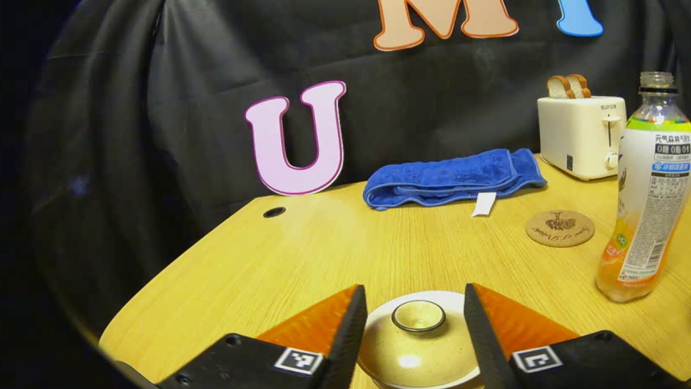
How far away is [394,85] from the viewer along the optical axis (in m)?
0.566

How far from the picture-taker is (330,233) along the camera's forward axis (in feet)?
1.404

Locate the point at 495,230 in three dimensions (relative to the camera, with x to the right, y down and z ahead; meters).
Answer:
(0.189, 0.057, 0.301)

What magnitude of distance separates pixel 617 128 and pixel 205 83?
0.989 meters

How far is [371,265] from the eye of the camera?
1.007 feet

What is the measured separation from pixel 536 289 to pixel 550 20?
673 mm

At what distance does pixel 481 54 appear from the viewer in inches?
18.34

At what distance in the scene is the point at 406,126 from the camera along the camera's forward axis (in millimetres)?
605

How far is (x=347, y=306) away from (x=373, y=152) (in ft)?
1.846

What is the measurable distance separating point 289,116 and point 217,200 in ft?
1.160

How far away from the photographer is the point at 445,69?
20.07 inches

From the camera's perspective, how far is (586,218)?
0.239 m

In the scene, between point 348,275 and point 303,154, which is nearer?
point 348,275

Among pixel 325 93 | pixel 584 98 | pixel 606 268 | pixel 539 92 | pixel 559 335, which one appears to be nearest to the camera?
pixel 559 335

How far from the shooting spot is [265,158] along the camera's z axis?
2.345 feet

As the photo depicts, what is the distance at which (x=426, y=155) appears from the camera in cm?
62.4

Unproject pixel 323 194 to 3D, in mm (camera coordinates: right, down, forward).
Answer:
(-54, -1, 647)

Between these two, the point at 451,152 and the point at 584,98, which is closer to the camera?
the point at 584,98

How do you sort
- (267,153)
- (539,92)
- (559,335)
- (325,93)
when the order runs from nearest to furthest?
(559,335) < (539,92) < (325,93) < (267,153)

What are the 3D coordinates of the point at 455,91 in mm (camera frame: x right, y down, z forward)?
(242, -270, 530)

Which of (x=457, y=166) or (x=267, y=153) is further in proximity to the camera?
(x=267, y=153)

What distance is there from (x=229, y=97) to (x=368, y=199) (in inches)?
21.19

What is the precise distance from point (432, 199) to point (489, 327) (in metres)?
0.371
